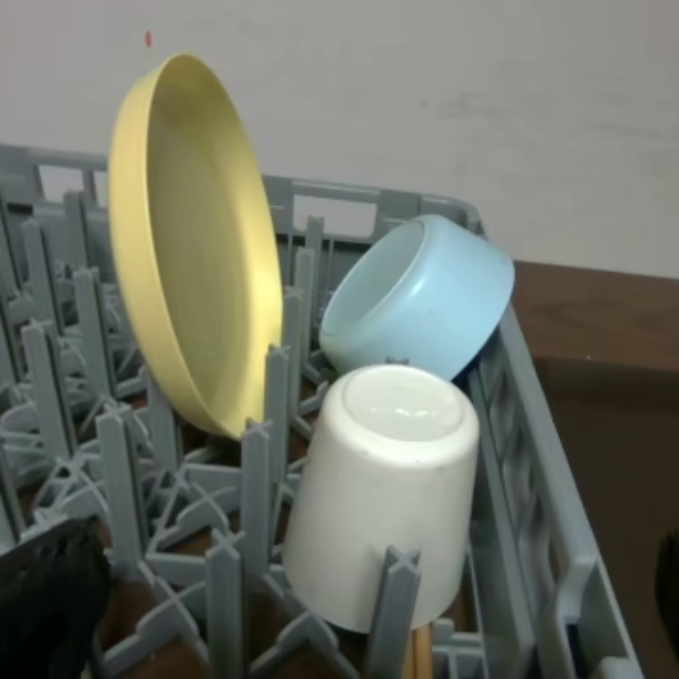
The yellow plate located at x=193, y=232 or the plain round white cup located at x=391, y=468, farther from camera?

the yellow plate

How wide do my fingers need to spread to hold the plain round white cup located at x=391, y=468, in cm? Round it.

6 cm

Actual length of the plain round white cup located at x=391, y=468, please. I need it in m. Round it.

0.10 m

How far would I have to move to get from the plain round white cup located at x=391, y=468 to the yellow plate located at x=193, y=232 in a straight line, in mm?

186 mm

